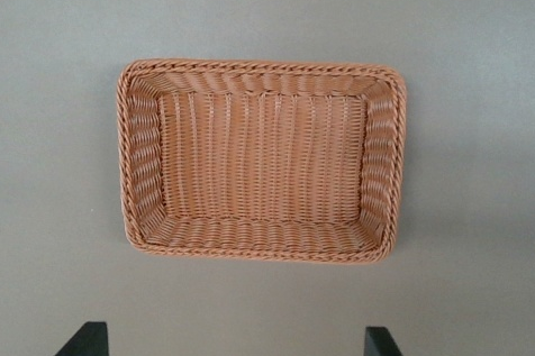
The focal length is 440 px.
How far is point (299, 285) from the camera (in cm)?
62.8
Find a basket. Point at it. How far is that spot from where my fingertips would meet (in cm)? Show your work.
Where the fingertips would meet: pixel (236, 350), depth ≈ 16.4 cm
Basket: pixel (254, 158), depth ≈ 59.0 cm
Ahead = object depth - fingertip depth = 59.0 - 16.4 = 42.6 cm
Right of the fingertips ≈ -0.3 cm
Down from the fingertips ≈ -9.8 cm
Straight-line distance = √(ahead² + right² + down²) = √(42.6² + (-0.3)² + (-9.8)²) = 43.7 cm
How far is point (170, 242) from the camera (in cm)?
56.6
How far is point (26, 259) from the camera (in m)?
0.636
